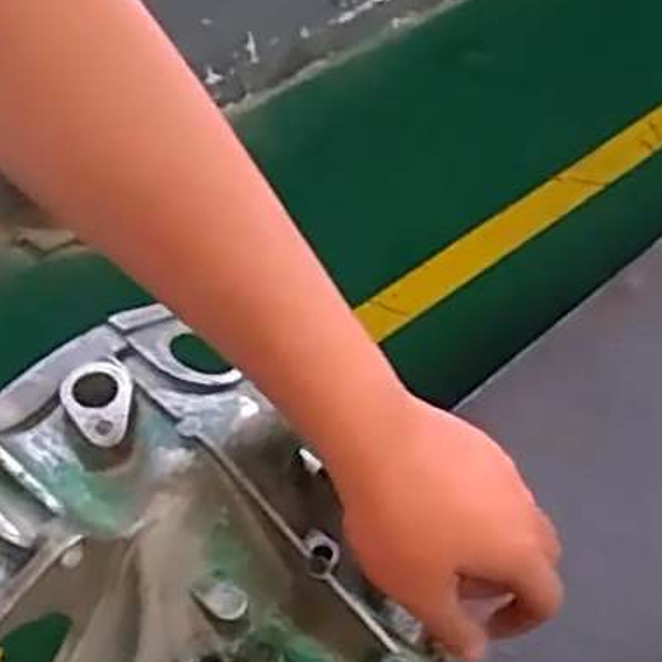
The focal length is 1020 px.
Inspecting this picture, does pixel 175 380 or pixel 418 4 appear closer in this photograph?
pixel 175 380

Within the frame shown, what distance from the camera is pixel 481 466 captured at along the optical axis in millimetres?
425

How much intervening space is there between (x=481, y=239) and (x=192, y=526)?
4.823 feet

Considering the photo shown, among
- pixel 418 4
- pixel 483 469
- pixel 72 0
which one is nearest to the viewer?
pixel 72 0

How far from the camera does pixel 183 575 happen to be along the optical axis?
41.7 centimetres

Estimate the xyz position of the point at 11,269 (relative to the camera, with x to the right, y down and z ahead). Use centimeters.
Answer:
(-56.9, -10.6, 190.2)

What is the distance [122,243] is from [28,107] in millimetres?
54

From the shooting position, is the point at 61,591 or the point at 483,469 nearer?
the point at 61,591

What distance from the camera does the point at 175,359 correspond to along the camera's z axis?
1.491 feet

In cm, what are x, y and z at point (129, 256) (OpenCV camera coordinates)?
(-7.1, -2.6, 37.6)

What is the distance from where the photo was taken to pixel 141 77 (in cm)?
35.1

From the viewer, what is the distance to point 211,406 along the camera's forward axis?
1.461 ft

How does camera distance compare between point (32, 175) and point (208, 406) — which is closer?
point (32, 175)

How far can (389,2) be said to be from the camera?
2267 millimetres

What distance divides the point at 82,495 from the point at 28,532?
0.026 m

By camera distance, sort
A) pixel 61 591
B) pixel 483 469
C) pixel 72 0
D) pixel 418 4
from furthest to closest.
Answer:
1. pixel 418 4
2. pixel 483 469
3. pixel 61 591
4. pixel 72 0

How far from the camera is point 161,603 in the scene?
41.4cm

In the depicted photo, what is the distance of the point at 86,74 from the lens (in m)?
0.338

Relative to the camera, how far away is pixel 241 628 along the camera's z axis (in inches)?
16.83

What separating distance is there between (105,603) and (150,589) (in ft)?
0.060

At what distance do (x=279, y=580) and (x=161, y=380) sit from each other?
0.101m

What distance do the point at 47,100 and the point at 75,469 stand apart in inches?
5.84

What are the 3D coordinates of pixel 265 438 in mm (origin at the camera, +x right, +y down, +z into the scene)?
(-29, 47, 448)
